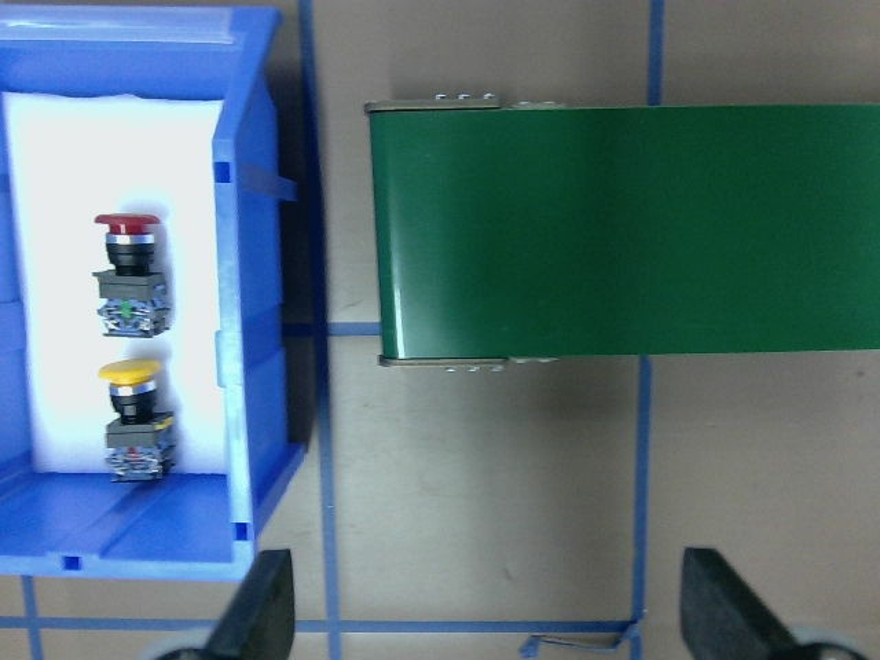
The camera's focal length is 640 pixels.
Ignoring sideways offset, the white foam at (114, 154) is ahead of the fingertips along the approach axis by 28cm.
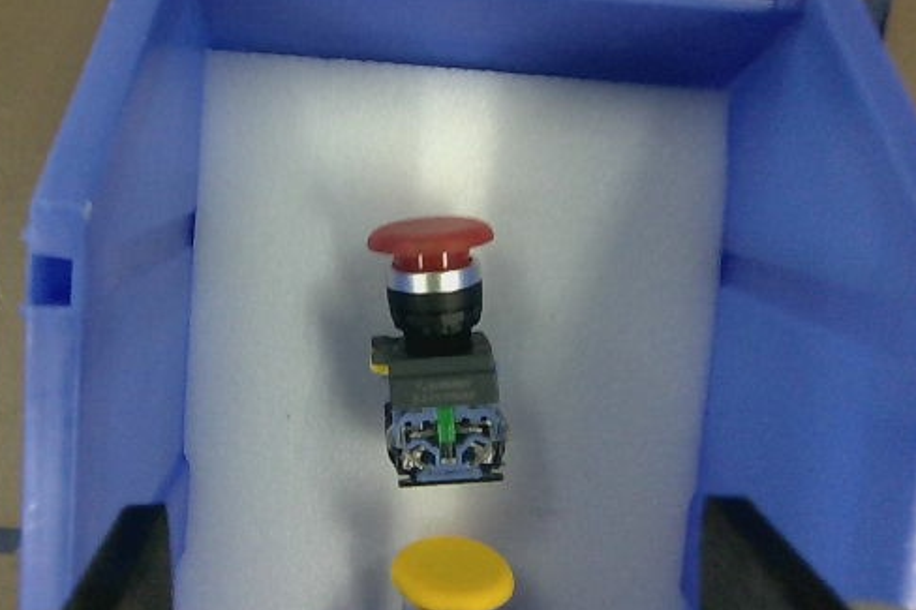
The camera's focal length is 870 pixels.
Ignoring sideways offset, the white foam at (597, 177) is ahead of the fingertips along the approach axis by 13cm.
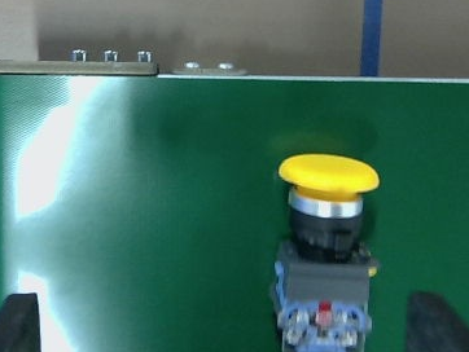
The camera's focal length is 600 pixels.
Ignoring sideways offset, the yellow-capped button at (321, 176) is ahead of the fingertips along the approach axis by 10cm.
